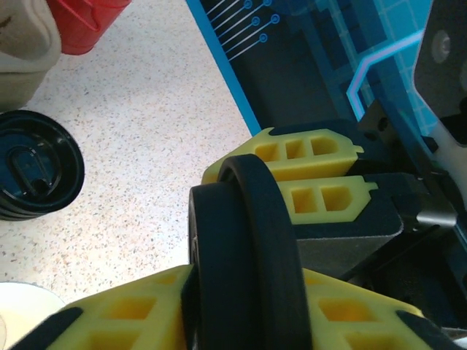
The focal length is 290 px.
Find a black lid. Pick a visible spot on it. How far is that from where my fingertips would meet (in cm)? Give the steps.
Where the fingertips would meet: at (237, 278), depth ≈ 9.3 cm
Black lid: at (41, 158), depth ≈ 26.0 cm
Ahead = object depth − fingertip depth = 26.0 − 9.3 = 16.7 cm
Right of the fingertips ≈ -17.9 cm
Down from the fingertips ≈ -4.9 cm
Total distance = √(ahead² + right² + down²) = √(16.7² + (-17.9)² + (-4.9)²) = 25.0 cm
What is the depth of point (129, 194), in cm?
36.3
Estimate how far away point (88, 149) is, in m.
0.337
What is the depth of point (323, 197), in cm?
10.3
